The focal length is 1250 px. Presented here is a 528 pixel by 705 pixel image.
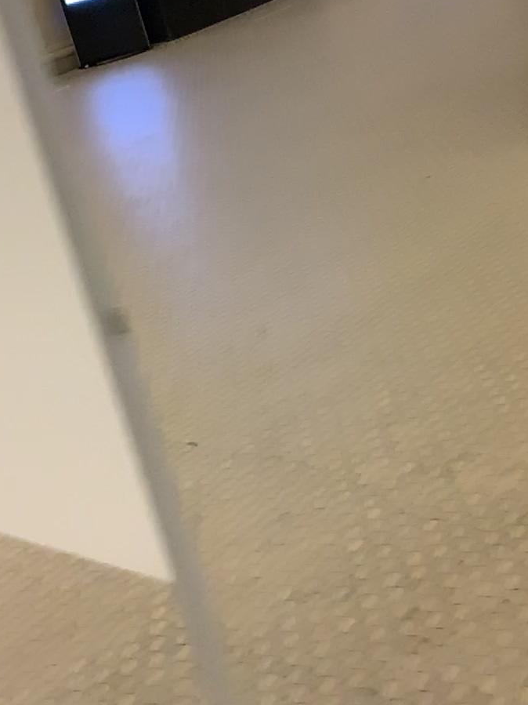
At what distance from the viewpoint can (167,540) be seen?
1.35 metres

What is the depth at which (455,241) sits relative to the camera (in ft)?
14.6

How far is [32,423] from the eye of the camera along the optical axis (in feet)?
4.62

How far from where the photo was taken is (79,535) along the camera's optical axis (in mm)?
1415

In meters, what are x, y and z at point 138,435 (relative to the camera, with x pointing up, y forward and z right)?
(-0.08, 1.31, -0.13)

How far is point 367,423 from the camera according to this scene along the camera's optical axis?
3307 millimetres

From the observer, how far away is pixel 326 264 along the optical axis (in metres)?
4.56

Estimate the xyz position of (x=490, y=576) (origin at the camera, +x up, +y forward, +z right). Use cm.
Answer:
(-44, 252, 45)

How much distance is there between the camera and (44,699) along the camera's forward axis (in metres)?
2.54

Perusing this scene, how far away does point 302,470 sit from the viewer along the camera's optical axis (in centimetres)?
315

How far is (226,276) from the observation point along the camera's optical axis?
15.3ft

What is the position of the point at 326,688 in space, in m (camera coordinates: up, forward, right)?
(-0.61, 2.35, 0.11)
